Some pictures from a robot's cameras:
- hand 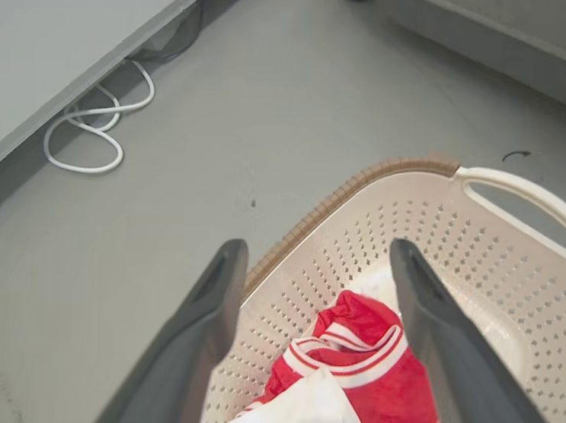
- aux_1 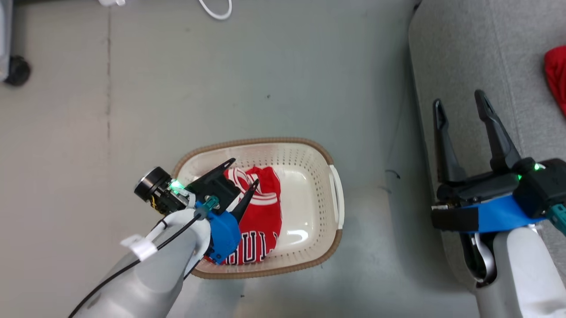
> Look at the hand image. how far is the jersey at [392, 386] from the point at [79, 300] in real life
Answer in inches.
Roughly 15.2 inches in a straight line.
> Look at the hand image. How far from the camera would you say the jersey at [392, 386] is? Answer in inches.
Depth: 11.7 inches.
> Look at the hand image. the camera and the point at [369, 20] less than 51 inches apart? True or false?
True
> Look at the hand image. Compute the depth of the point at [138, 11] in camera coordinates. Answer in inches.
That's 21.9 inches.
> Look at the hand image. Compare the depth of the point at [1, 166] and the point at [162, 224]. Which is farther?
The point at [1, 166] is farther.
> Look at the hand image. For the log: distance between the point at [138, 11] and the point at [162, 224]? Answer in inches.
It comes to 12.2 inches.
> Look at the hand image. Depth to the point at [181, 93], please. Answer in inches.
The point at [181, 93] sits about 23.9 inches away.
